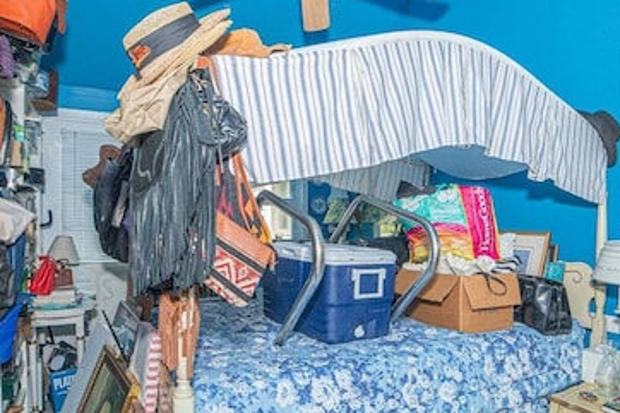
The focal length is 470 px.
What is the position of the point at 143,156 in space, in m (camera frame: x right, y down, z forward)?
(-0.52, -0.15, 1.54)

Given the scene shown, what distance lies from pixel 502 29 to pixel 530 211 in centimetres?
133

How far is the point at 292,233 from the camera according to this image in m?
5.24

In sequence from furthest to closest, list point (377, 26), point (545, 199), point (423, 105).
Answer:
1. point (377, 26)
2. point (545, 199)
3. point (423, 105)

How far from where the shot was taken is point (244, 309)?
266 centimetres

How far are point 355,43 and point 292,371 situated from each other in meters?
1.18

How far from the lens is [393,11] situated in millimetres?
4288

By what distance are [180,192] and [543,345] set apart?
1.86 m

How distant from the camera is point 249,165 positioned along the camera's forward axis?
1.55m

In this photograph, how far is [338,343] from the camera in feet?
6.42

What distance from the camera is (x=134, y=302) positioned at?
255cm

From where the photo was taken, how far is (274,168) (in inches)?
62.3

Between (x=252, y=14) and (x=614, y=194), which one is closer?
(x=614, y=194)

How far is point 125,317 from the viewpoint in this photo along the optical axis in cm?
252

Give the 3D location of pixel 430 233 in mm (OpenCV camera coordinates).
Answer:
(552, 127, 2097)

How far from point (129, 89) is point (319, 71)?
23.8 inches

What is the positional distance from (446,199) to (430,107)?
71cm

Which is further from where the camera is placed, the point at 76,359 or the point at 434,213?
the point at 76,359

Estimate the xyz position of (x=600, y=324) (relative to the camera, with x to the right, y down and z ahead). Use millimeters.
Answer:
(1581, 642, 2416)

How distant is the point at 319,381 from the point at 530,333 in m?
1.18

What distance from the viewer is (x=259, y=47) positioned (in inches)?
63.7

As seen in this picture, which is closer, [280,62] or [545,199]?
[280,62]

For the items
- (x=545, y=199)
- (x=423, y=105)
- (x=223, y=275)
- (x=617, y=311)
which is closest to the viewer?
(x=223, y=275)
